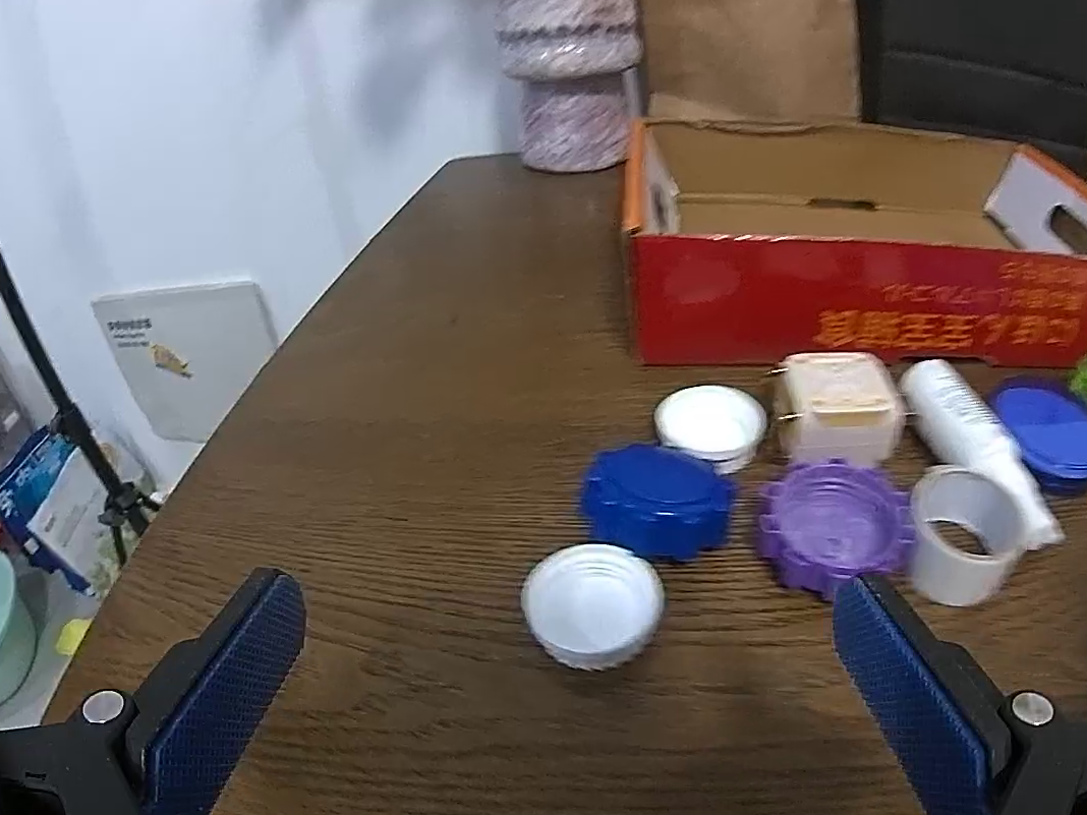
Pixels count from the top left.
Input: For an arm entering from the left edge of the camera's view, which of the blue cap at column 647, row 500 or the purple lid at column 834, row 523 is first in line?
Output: the blue cap
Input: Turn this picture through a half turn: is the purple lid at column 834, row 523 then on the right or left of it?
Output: left
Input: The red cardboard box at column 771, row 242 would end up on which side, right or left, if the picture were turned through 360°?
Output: right
